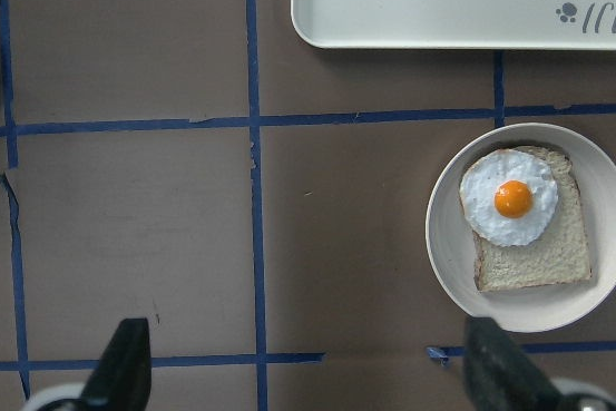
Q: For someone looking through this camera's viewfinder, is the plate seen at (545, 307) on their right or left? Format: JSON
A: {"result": "right"}
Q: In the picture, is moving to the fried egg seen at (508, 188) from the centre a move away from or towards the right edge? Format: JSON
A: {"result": "towards"}
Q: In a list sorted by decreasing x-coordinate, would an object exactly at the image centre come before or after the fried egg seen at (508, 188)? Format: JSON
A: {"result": "after"}
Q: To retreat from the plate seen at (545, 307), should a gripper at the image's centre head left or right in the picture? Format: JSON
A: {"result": "left"}
